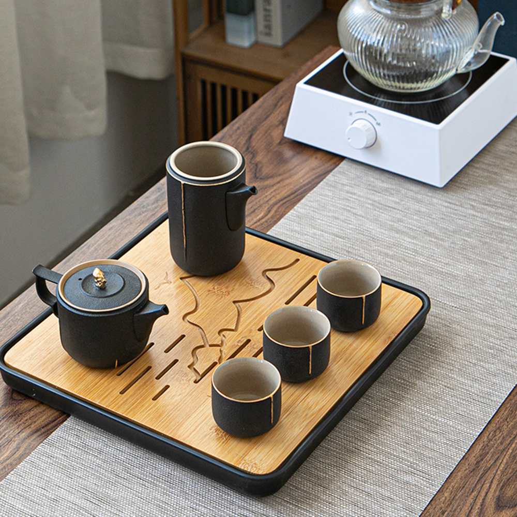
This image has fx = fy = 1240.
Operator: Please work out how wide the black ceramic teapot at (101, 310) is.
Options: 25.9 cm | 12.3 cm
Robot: 12.3 cm
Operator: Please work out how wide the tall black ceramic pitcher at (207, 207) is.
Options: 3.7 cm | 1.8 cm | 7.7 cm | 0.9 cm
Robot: 7.7 cm
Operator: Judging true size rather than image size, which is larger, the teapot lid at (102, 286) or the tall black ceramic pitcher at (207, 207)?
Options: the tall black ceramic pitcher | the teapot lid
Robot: the tall black ceramic pitcher
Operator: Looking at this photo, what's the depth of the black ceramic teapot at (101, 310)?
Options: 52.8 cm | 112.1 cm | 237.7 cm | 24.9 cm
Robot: 112.1 cm
